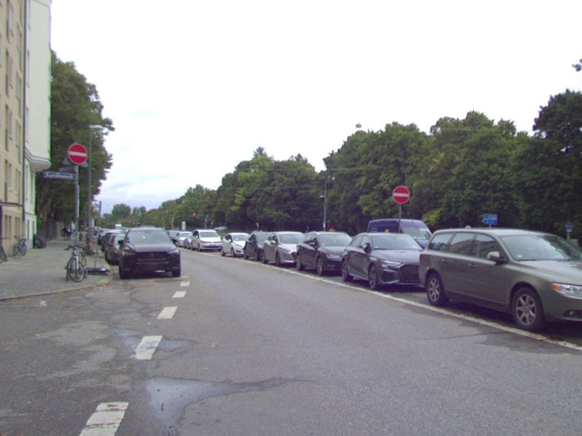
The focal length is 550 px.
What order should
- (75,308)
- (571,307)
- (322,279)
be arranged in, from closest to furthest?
(571,307)
(75,308)
(322,279)

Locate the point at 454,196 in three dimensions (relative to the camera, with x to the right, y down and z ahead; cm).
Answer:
(1881, -242, 6153)

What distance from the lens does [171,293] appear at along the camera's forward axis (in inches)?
470

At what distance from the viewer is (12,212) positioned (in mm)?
32181

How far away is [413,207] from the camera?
7182cm

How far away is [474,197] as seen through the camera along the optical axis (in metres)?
58.8

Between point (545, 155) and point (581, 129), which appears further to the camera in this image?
point (581, 129)

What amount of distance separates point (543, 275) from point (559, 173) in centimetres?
4508

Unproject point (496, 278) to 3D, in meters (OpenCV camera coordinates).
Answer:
(3.26, 0.94, 8.44)

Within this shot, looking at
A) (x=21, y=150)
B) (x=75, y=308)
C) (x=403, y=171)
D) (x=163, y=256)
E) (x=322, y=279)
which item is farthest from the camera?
(x=403, y=171)

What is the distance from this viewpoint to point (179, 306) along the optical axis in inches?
385

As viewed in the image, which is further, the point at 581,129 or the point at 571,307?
the point at 581,129

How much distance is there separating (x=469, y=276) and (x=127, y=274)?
12.1 metres

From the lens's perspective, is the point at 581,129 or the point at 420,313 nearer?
the point at 420,313

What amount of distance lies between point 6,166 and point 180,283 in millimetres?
20331

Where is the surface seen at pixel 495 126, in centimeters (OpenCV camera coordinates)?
(2786, -1210, 7288)

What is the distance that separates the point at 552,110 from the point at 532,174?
6359 mm

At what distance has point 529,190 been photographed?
162ft

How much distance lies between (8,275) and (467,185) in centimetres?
5255

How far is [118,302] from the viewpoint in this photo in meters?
10.6

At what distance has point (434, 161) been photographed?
69395mm

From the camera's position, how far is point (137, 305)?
1002cm

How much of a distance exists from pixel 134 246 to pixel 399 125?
66576 mm
